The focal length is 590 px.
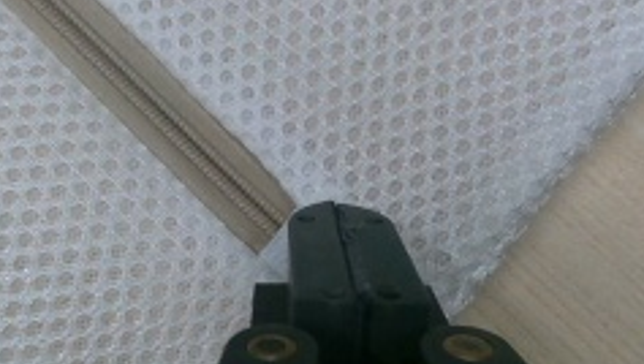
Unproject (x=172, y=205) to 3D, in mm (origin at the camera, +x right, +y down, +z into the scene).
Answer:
(-29, 5, 112)

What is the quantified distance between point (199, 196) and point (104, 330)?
0.103 ft

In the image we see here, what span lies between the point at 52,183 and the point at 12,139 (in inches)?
0.51

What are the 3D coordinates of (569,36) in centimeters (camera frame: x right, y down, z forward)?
(4.5, -2.7, 11.4)

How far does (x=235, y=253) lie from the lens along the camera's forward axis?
103 millimetres

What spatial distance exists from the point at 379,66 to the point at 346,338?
0.060 meters

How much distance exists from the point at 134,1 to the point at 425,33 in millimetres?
58

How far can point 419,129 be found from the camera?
0.112 metres

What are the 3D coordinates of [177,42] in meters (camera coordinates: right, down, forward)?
(-0.029, -0.028, 0.118)

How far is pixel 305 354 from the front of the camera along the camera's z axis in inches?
2.51

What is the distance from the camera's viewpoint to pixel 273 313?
0.079 m

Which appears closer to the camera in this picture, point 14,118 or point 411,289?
point 411,289

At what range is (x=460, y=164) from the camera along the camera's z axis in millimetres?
111

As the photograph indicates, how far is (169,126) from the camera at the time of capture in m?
0.116

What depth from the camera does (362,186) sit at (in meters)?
0.106

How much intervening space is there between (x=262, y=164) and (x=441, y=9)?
45 millimetres

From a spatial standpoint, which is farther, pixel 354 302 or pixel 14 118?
pixel 14 118

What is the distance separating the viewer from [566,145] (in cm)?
11.0

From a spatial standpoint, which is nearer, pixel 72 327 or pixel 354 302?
pixel 354 302

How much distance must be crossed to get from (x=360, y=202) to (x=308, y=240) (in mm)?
21

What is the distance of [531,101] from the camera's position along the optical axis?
11.2cm
